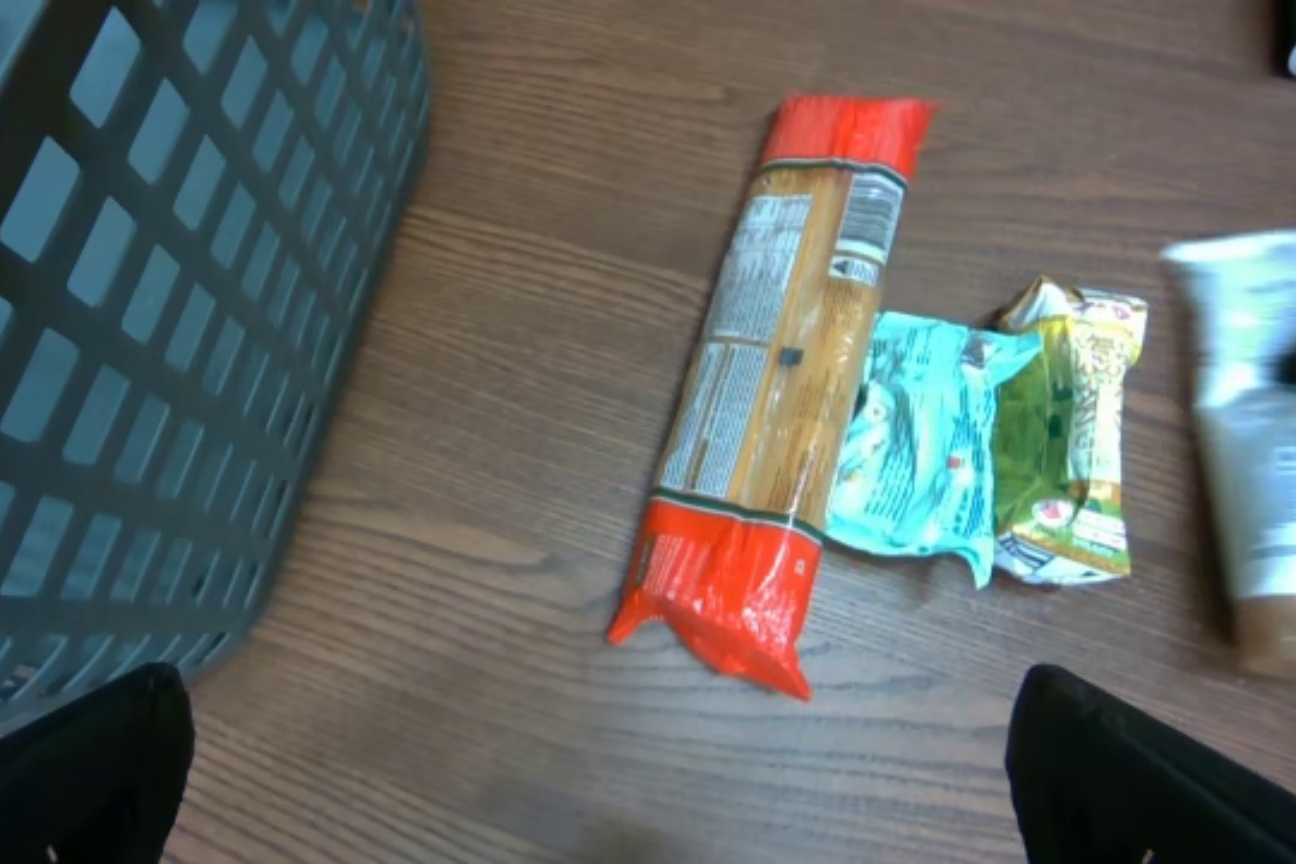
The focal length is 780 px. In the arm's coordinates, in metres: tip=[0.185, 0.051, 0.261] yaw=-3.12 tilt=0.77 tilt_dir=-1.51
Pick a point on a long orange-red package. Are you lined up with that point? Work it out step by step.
Long orange-red package: pixel (730, 541)
Spot straight below the gripper: (604, 692)
Offset right in the image ≈ 0.054 m
Offset up in the image ≈ 0.061 m
Image right, in the arm's axes = (cos(yaw), sin(yaw)) = (cos(-3.12), sin(-3.12)) = (-1.000, -0.022)
Image up, in the arm's axes = (-sin(yaw), cos(yaw)) = (0.022, -1.000)
Move = offset right * image right + offset up * image up = 0.054 * (-1.000, -0.022) + 0.061 * (0.022, -1.000) = (-0.053, -0.062) m
Goal = tip + move = (0.185, 0.051) + (-0.053, -0.062) = (0.132, -0.011) m
Length of the move = sqrt((-0.053)^2 + (-0.062)^2) = 0.082 m
Lined up (within 0.02 m)? 0.082 >= 0.02, so no
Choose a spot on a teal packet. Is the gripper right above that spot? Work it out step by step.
Teal packet: pixel (910, 500)
Spot straight below the gripper: (604, 692)
Offset right in the image ≈ 0.134 m
Offset up in the image ≈ 0.080 m
Image right, in the arm's axes = (cos(yaw), sin(yaw)) = (cos(-3.12), sin(-3.12)) = (-1.000, -0.022)
Image up, in the arm's axes = (-sin(yaw), cos(yaw)) = (0.022, -1.000)
Move = offset right * image right + offset up * image up = 0.134 * (-1.000, -0.022) + 0.080 * (0.022, -1.000) = (-0.132, -0.083) m
Goal = tip + move = (0.185, 0.051) + (-0.132, -0.083) = (0.053, -0.032) m
Length of the move = sqrt((-0.132)^2 + (-0.083)^2) = 0.156 m
Lined up (within 0.02 m)? 0.156 >= 0.02, so no
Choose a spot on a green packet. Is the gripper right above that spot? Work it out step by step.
Green packet: pixel (1059, 526)
Spot straight below the gripper: (604, 692)
Offset right in the image ≈ 0.186 m
Offset up in the image ≈ 0.065 m
Image right, in the arm's axes = (cos(yaw), sin(yaw)) = (cos(-3.12), sin(-3.12)) = (-1.000, -0.022)
Image up, in the arm's axes = (-sin(yaw), cos(yaw)) = (0.022, -1.000)
Move = offset right * image right + offset up * image up = 0.186 * (-1.000, -0.022) + 0.065 * (0.022, -1.000) = (-0.185, -0.069) m
Goal = tip + move = (0.185, 0.051) + (-0.185, -0.069) = (0.000, -0.018) m
Length of the move = sqrt((-0.185)^2 + (-0.069)^2) = 0.197 m
Lined up (within 0.02 m)? 0.197 >= 0.02, so no
